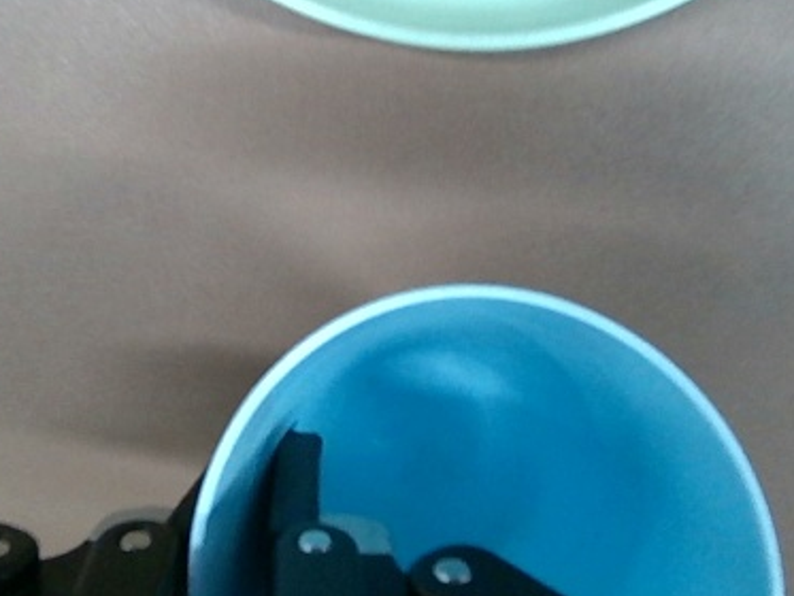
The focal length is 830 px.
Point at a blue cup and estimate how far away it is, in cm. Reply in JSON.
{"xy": [494, 418], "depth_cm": 18.7}
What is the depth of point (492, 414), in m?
0.187
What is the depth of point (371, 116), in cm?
20.8
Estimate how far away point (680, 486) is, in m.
0.140
